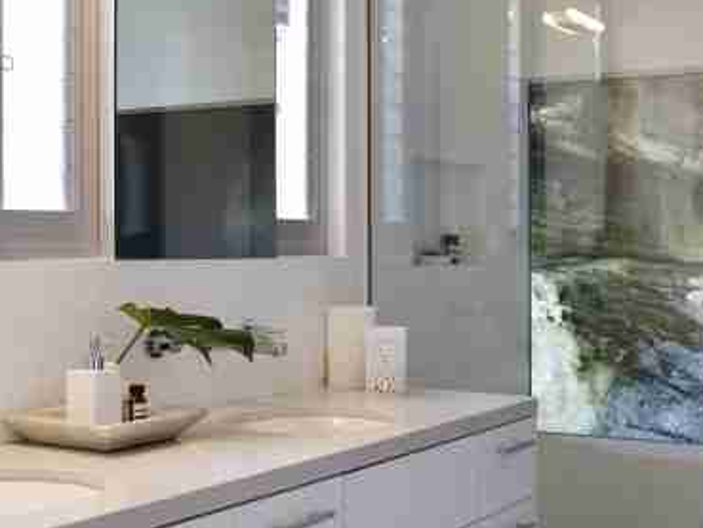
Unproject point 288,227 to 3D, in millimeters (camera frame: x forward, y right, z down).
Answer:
(2901, -161, -93)

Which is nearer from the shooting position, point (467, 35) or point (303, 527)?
point (303, 527)

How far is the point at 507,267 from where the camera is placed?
115 inches

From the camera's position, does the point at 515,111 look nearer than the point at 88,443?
No

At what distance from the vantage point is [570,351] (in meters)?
2.87

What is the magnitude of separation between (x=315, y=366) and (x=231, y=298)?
380 millimetres

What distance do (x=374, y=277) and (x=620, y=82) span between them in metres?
0.83

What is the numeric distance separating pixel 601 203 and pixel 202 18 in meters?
1.08

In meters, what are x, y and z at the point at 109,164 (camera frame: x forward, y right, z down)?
(2.29, -0.48, -0.20)

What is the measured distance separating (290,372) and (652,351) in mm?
913

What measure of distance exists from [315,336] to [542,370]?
601 mm

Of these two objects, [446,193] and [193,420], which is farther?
[446,193]

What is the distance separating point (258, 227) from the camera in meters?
2.63

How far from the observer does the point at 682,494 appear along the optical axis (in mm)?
2778

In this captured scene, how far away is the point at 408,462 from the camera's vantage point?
2098 millimetres

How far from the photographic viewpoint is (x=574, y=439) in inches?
112

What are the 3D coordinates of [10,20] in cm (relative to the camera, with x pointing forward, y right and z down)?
(210, -62, -45)

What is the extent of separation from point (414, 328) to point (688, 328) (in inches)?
28.4

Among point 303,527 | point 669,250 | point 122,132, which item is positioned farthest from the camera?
point 669,250

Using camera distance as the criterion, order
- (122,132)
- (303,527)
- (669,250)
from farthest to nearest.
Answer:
(669,250)
(122,132)
(303,527)

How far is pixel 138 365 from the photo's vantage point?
7.55 feet

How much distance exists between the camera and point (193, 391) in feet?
8.03

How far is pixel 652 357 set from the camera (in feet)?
9.08
